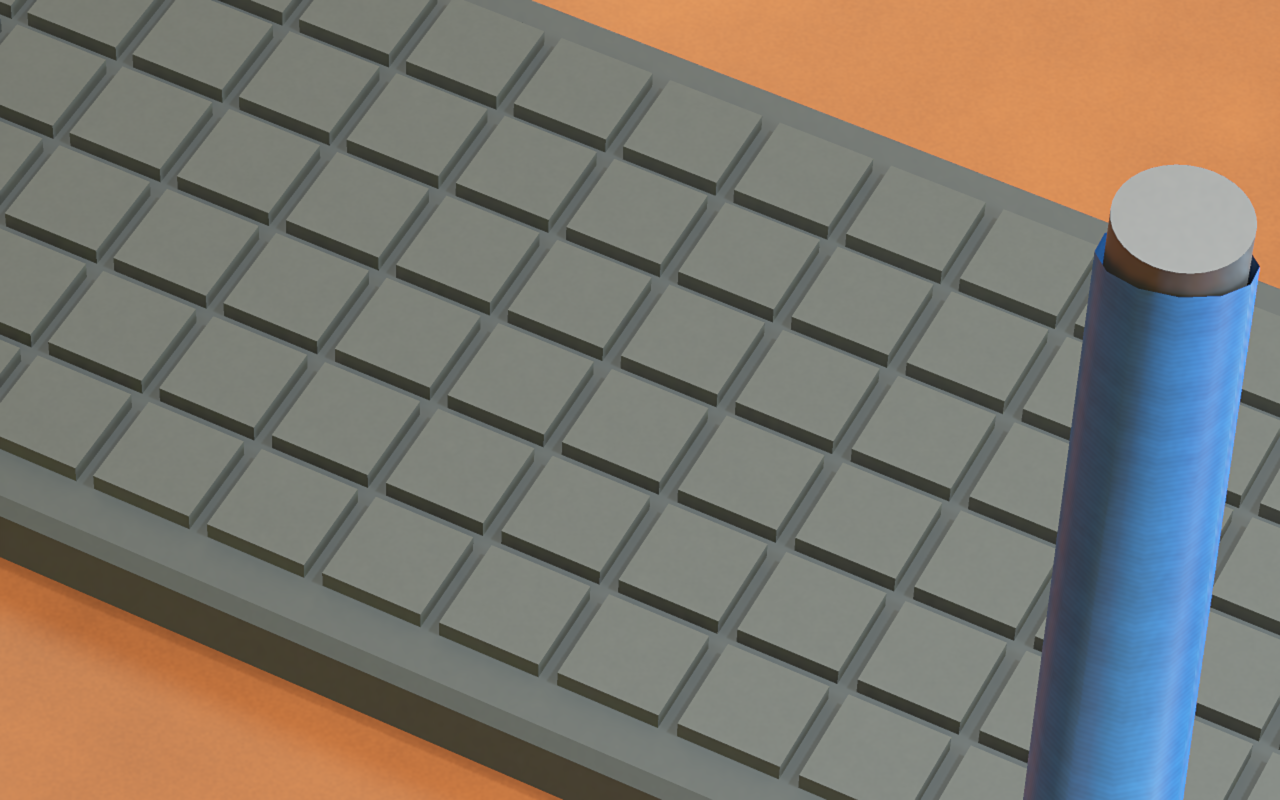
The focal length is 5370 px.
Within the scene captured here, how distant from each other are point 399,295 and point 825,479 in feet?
0.233

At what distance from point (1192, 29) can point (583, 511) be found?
0.503 ft

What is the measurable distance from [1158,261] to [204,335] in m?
0.371

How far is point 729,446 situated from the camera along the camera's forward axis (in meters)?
0.787

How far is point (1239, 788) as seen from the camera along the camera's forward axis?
0.753 meters

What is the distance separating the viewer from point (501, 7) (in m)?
0.848

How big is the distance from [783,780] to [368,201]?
122mm

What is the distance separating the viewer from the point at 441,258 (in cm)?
80.9

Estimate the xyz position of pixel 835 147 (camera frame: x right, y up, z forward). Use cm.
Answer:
(3.0, 3.9, 82.6)

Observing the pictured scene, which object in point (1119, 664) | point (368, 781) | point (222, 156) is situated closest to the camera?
point (1119, 664)

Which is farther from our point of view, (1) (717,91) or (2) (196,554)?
(1) (717,91)

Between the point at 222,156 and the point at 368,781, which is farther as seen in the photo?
the point at 222,156

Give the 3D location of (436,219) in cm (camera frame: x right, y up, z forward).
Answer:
(-3.1, 2.7, 81.4)

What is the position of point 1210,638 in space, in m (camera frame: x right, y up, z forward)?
(0.081, -0.034, 0.766)

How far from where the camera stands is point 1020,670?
76.2cm

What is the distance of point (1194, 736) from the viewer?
0.755m

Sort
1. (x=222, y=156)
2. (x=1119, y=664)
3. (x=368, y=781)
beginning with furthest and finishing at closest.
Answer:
(x=222, y=156)
(x=368, y=781)
(x=1119, y=664)

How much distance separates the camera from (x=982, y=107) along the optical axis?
2.809 ft

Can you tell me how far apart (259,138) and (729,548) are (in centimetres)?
10.6

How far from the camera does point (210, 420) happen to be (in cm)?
79.1

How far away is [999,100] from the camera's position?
0.857 metres
